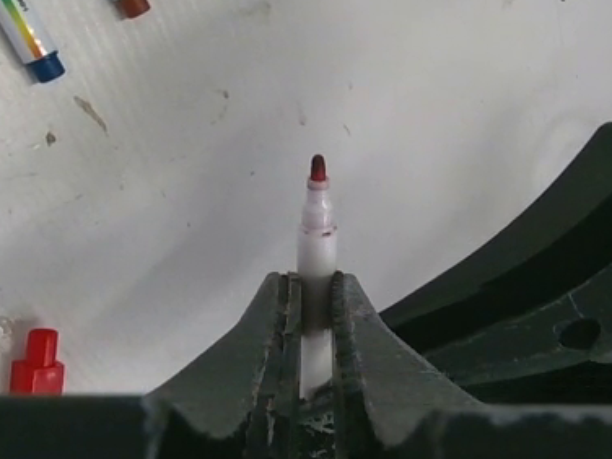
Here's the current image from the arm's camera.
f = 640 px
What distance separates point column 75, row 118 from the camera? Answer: Approx. 20.9 centimetres.
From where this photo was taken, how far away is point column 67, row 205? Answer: Approx. 21.1 centimetres.
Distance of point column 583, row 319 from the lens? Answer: Approx. 14.3 centimetres.
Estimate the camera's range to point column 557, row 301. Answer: Approx. 15.0 centimetres.
